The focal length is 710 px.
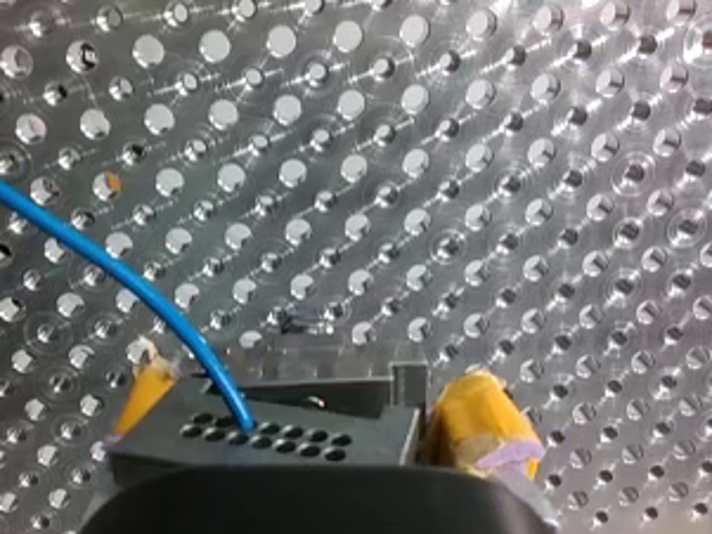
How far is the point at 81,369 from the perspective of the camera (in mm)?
254

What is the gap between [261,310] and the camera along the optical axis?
0.825ft

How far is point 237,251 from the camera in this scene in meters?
0.243

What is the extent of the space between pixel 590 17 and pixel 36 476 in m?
0.255

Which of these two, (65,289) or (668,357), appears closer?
(65,289)

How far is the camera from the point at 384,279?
0.251 meters

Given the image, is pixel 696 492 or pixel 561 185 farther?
pixel 696 492

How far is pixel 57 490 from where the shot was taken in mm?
272

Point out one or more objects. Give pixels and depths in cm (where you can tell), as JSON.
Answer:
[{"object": "cable", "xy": [43, 223]}, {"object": "connector", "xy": [339, 435]}, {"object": "desk", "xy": [573, 159], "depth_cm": 24.2}]

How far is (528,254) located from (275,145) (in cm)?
9.5

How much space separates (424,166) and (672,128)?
8.2 cm

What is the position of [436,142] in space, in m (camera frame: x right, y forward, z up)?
(0.026, 0.236, 0.040)

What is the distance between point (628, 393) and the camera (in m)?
0.277

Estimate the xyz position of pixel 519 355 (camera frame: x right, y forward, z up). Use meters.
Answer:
(0.060, 0.267, -0.033)

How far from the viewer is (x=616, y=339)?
0.879 feet

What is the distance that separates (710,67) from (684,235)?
5.6 cm

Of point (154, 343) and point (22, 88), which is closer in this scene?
point (22, 88)

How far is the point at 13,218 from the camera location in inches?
9.16
